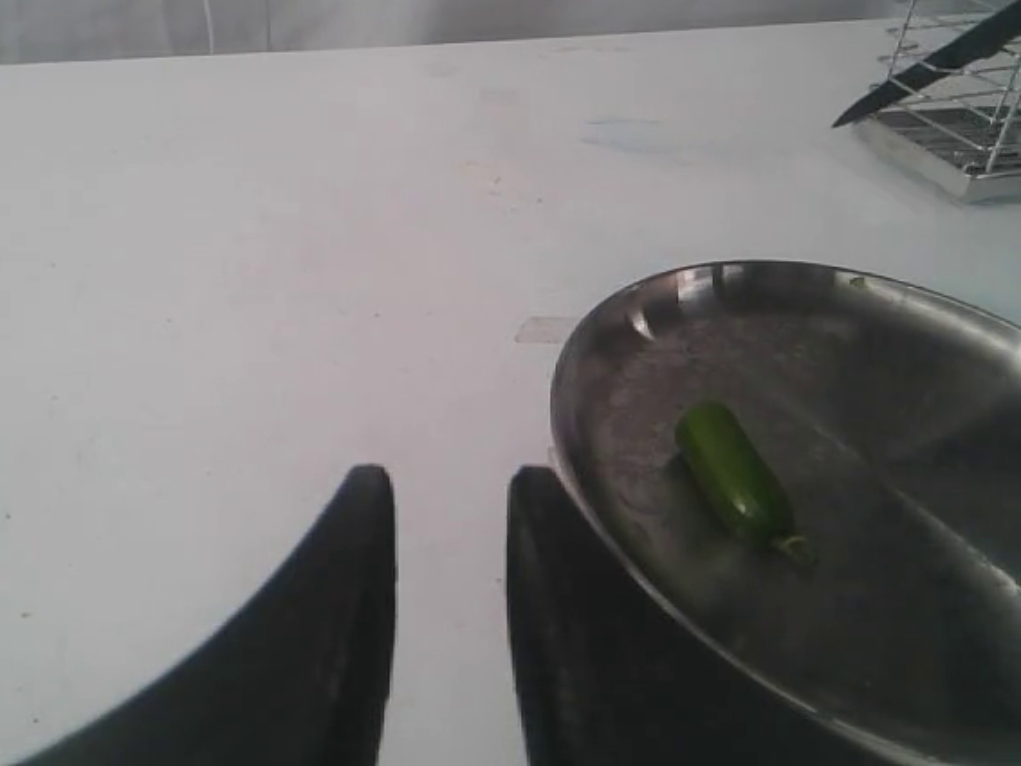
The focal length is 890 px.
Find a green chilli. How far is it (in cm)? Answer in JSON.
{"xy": [733, 474], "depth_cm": 31.5}
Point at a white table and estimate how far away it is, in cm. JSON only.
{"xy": [193, 262], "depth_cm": 44.9}
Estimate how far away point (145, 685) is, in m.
0.069
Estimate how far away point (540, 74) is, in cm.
70.2
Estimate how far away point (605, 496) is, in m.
0.326
